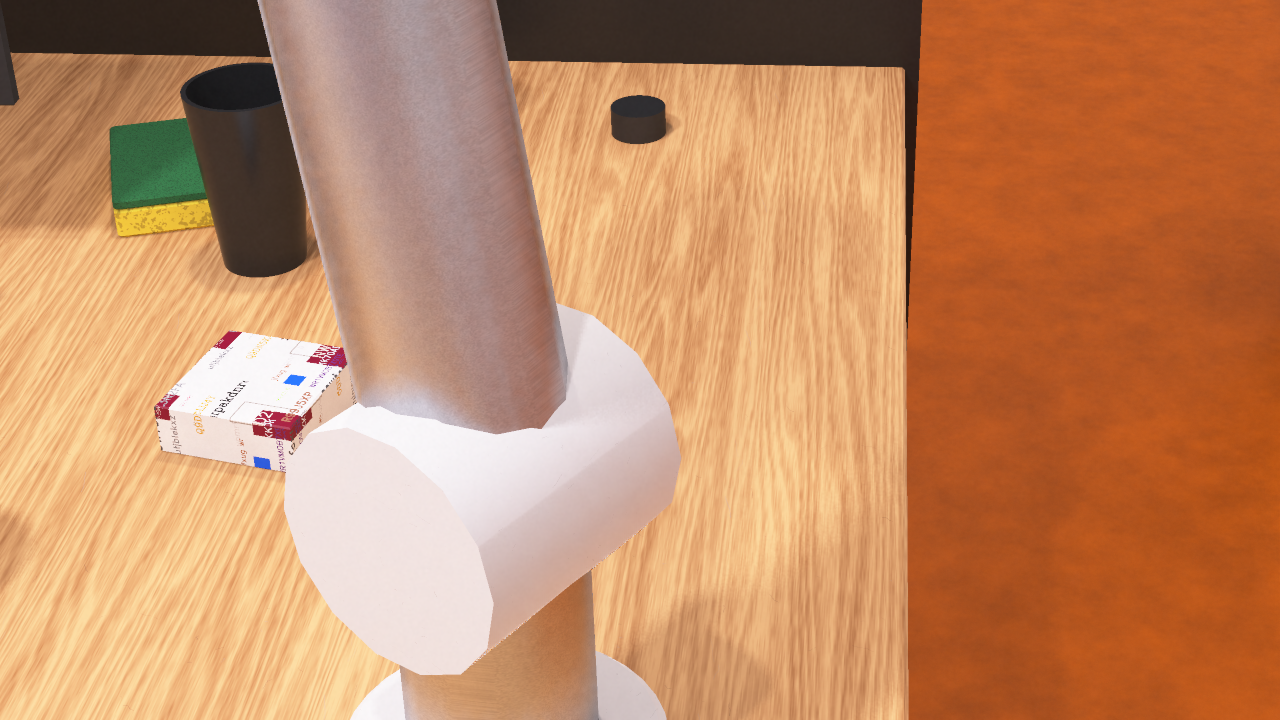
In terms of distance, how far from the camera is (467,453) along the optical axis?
708 mm

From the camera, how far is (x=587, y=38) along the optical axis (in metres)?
1.48

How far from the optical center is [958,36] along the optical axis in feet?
11.60

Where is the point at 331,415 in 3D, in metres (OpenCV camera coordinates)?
(-0.159, 0.029, 1.080)

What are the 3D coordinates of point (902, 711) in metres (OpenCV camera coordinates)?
(0.111, 0.148, 0.885)

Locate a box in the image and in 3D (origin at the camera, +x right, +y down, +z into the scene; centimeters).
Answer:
(254,400), at (-19.4, 2.0, 106.0)

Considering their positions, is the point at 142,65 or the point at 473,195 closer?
the point at 473,195

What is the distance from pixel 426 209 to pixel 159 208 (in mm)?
632

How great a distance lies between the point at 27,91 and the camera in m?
1.48

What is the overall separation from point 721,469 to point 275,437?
222 millimetres

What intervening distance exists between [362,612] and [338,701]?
159 mm

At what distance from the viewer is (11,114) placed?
144.2 centimetres

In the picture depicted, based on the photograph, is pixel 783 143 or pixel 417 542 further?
pixel 783 143

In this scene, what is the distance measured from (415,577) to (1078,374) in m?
1.97

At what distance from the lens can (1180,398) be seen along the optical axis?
8.345 feet

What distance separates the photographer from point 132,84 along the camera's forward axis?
148.1cm

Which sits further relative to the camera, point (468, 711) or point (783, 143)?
point (783, 143)

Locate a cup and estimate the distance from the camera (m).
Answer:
[248, 168], 1.186 m

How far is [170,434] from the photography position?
106.4 cm
